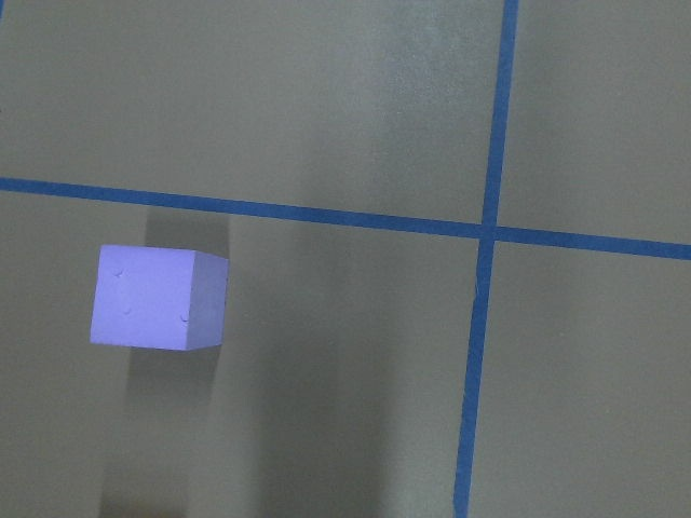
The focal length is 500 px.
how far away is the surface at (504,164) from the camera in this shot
~34.9 cm
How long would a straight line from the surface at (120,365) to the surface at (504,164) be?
~31.2 cm
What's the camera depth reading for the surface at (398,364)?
~34.3 cm
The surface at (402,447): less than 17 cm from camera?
no
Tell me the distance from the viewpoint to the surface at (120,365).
~36.4 cm
